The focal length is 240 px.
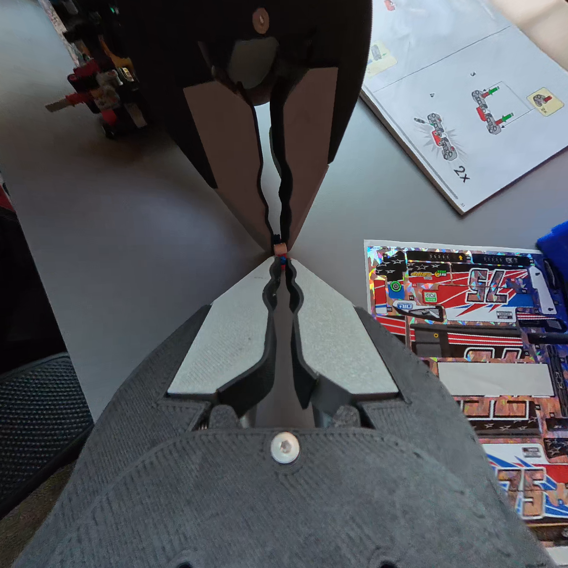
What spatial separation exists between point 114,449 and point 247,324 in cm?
4.7

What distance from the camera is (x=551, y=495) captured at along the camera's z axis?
152 millimetres

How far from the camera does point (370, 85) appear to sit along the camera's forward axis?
21.5cm

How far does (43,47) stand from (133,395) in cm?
31.5

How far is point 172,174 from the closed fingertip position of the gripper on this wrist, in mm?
116

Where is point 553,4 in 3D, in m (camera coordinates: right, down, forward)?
(0.297, -0.307, 0.262)

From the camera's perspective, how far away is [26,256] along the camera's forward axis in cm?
23.3

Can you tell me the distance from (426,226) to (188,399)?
0.204m

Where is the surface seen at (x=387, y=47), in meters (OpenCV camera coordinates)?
(0.097, -0.223, 0.225)

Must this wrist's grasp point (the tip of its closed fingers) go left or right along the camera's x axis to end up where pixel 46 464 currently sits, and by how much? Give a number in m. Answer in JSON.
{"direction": "left", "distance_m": 0.159}

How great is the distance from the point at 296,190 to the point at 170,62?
0.072 meters

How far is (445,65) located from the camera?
226 millimetres

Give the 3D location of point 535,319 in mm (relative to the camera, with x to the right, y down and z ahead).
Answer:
(189, 27, 179)

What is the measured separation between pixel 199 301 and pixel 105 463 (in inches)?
4.68

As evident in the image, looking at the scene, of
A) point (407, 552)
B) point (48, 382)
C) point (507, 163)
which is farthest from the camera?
point (507, 163)

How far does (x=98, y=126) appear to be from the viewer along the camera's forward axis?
0.189 m

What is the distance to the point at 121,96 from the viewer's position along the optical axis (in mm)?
169

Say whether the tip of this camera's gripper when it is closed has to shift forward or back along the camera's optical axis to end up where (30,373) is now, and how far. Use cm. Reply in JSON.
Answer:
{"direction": "forward", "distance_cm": 2.3}

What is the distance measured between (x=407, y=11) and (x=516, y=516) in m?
0.377

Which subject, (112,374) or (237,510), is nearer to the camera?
(237,510)

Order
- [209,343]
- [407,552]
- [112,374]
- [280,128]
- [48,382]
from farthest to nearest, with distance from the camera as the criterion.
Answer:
[48,382]
[112,374]
[280,128]
[209,343]
[407,552]

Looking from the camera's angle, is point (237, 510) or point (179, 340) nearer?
point (237, 510)

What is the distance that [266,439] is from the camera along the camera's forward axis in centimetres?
5.1

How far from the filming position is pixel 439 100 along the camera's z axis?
217 millimetres

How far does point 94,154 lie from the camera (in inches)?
7.22

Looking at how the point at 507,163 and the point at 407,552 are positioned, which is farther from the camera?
the point at 507,163

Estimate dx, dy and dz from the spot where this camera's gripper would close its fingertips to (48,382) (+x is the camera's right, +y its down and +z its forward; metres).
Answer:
(-0.174, 0.087, 0.023)
